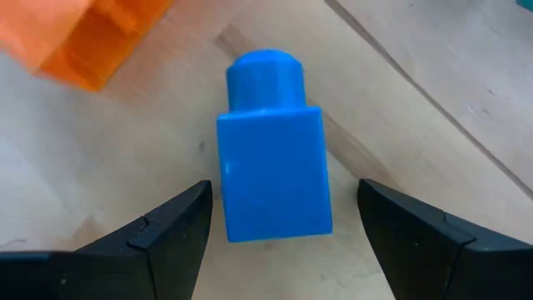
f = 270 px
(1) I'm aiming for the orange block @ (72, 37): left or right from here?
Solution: left
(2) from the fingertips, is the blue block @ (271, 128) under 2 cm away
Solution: no
